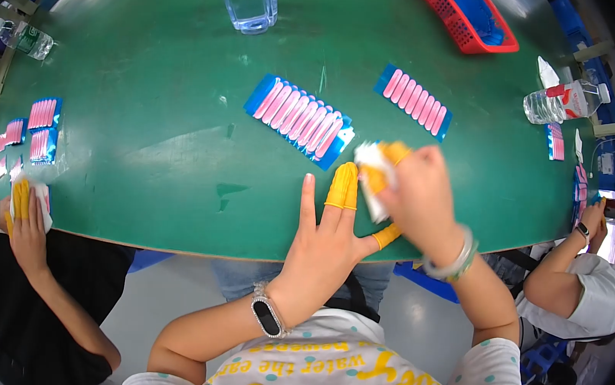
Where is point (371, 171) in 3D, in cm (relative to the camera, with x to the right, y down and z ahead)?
(7.0, -2.3, 25.2)

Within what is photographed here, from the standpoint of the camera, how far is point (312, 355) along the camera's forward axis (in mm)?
222

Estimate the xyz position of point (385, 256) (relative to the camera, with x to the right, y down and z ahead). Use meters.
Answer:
(0.099, 0.079, 0.277)

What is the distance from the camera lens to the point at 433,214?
0.211 meters

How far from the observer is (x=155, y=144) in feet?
0.825

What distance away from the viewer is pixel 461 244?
21.6 cm

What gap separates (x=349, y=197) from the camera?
25.1 cm

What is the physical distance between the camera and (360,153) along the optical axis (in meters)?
0.264

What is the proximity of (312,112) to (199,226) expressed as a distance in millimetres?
189

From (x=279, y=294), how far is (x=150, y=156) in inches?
9.15

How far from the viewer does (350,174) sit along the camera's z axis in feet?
0.834

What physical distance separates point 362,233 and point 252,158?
15.4 cm

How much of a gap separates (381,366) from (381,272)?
28.5 cm

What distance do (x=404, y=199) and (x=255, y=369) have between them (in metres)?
0.235

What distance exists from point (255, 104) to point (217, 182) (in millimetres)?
101

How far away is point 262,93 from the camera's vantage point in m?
0.258

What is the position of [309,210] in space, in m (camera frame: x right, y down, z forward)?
(0.002, 0.018, 0.242)

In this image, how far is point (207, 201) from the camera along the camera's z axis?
26.0 centimetres
